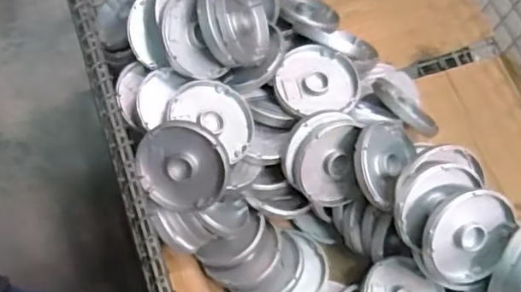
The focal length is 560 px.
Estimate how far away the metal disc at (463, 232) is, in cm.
81.2
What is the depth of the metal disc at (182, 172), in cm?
82.6
